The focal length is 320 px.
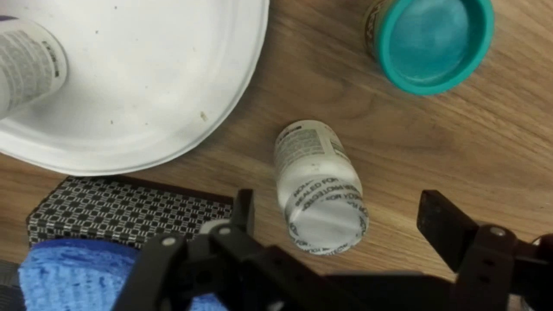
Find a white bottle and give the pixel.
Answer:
(28, 64)

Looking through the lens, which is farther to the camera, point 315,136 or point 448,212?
point 315,136

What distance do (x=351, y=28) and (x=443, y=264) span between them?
0.23 metres

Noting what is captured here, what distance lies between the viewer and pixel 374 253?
0.918ft

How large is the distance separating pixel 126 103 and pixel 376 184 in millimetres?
187

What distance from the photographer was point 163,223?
195 mm

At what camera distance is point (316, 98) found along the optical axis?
21.0 centimetres

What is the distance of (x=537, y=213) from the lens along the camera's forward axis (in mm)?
266

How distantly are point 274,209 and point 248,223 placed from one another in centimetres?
12.3

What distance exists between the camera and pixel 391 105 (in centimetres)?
21.5

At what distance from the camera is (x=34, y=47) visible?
0.16 metres

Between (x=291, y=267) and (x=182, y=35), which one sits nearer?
(x=291, y=267)

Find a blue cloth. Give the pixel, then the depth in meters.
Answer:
(82,271), 0.161 meters

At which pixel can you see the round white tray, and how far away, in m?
(173, 86), 0.199 m

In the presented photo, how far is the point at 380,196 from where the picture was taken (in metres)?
0.25

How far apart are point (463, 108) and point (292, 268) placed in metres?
0.19

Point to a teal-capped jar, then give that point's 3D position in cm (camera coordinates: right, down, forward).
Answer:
(432, 39), at (7.2, -5.5, 14.7)

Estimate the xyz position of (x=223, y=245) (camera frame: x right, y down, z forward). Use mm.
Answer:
(-18, 30, 107)

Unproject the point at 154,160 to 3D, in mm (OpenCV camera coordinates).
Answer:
(-80, 2, 203)

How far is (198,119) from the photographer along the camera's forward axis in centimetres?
19.9

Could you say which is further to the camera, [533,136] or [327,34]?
[533,136]
